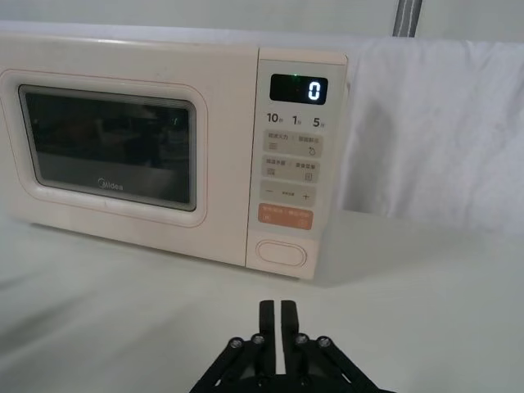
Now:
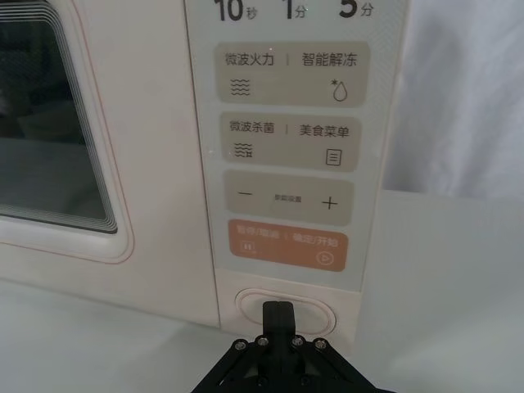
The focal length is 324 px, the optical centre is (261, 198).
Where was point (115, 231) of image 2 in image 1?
[194, 209]
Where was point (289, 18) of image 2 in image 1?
[294, 124]
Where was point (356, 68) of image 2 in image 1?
[318, 144]
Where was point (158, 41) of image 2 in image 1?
[241, 125]
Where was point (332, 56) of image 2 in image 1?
[310, 138]
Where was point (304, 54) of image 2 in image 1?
[299, 136]
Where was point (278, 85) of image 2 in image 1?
[288, 147]
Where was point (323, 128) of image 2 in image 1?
[305, 164]
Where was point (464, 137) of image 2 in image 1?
[397, 179]
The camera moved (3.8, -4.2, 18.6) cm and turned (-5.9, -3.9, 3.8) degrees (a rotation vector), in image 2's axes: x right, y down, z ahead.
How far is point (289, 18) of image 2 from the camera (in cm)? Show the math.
In image 1: (294, 124)
Lens distortion: small
With the camera's turn undone = (294, 124) rotated by (5.9, 3.9, -3.8) degrees = (311, 84)
Parallax in y = 84 - 18 = 66 px
Pixels from centre = 84 - 198 = -114 px
Depth = (focal length * move down - pixels from centre * move ahead) / parallax = (324 * (-4.2) - (-114) * 18.6) / 66 = (-1360.8 - (-2120.4)) / 66 = 759.6 / 66 = 11.5 cm
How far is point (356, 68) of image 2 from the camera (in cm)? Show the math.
In image 1: (318, 144)
Lens distortion: small
With the camera's turn undone = (318, 144) rotated by (5.9, 3.9, -3.8) degrees = (338, 103)
Parallax in y = 103 - 68 = 35 px
Pixels from centre = 103 - 198 = -95 px
Depth = (focal length * move down - pixels from centre * move ahead) / parallax = (324 * (-4.2) - (-95) * 18.6) / 35 = (-1360.8 - (-1767)) / 35 = 406.2 / 35 = 11.6 cm
